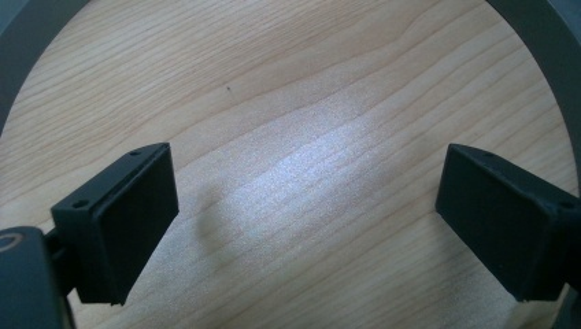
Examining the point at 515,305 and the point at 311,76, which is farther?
the point at 311,76

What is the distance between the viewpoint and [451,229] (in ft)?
0.342

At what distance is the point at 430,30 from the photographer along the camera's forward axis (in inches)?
5.07

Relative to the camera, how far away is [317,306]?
0.099m

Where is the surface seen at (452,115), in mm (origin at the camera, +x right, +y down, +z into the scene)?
(64, -19, 117)

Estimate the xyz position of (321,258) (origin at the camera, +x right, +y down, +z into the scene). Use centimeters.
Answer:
(1.1, 3.3, 10.4)

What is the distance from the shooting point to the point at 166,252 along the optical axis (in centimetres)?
10.7

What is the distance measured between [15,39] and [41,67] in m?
0.013

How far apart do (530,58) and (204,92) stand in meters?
0.137

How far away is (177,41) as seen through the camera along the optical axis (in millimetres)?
134

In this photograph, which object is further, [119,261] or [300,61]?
[300,61]

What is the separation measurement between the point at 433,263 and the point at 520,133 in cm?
6.1

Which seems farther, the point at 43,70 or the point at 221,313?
the point at 43,70

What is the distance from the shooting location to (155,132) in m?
0.121

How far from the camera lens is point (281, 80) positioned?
12.5 cm

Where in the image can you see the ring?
(541, 47)

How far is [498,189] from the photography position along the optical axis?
0.233ft
